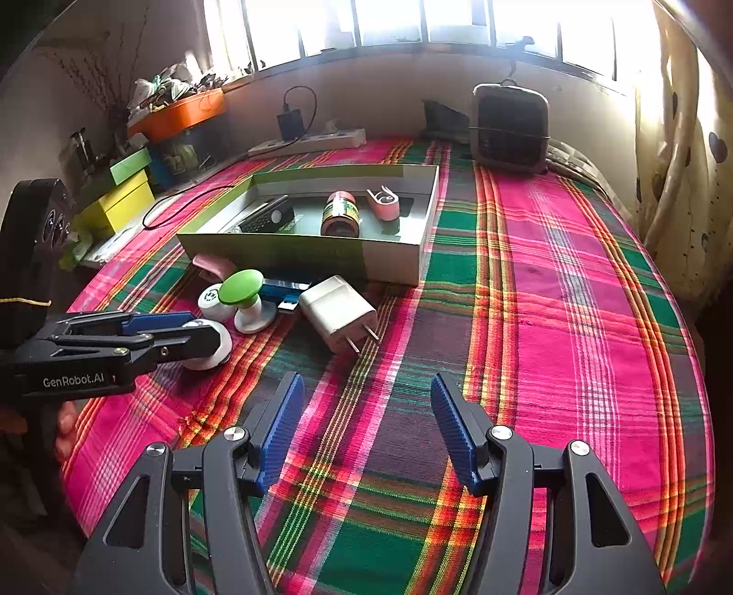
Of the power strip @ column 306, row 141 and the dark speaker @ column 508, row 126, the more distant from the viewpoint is the power strip.
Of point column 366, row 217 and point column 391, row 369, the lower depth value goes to point column 391, row 369.
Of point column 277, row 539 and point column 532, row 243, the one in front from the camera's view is point column 277, row 539.
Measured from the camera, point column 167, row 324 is 16.6 centimetres away.
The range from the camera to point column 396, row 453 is 11.9 centimetres.
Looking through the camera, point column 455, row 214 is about 25.9 centimetres away.
